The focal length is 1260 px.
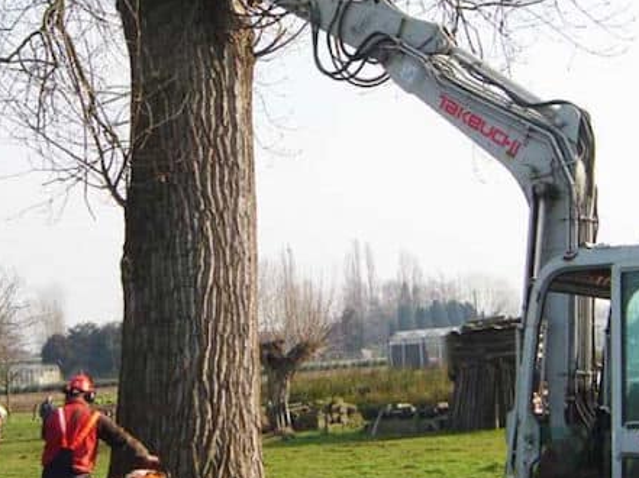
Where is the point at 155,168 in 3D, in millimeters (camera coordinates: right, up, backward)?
(-1344, 576, -10361)

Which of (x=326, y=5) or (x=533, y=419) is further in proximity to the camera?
(x=326, y=5)

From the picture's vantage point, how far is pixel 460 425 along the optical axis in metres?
30.5

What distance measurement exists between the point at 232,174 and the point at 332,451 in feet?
54.8

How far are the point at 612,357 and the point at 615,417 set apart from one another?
1.13ft

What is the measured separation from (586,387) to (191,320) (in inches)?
136

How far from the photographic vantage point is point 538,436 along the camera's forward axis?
7752 mm

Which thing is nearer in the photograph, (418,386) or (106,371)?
(418,386)

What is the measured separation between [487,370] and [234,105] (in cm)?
2056

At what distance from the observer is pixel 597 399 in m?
8.03

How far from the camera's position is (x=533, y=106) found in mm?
8788

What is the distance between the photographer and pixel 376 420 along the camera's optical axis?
32904 mm

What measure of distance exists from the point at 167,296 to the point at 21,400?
50.7 meters

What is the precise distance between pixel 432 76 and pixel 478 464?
12.7 metres

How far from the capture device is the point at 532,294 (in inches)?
307

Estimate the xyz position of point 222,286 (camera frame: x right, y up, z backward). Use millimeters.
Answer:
(-792, -384, -10287)

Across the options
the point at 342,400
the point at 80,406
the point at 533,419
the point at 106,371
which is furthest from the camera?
the point at 106,371

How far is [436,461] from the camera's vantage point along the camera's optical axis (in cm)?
2229

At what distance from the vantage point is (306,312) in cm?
4369

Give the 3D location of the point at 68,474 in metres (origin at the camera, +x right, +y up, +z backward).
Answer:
(-1.81, -1.70, -9.04)

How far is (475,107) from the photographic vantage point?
9120 mm

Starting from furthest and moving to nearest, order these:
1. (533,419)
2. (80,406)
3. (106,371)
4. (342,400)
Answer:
1. (106,371)
2. (342,400)
3. (80,406)
4. (533,419)

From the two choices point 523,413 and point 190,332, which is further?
point 190,332
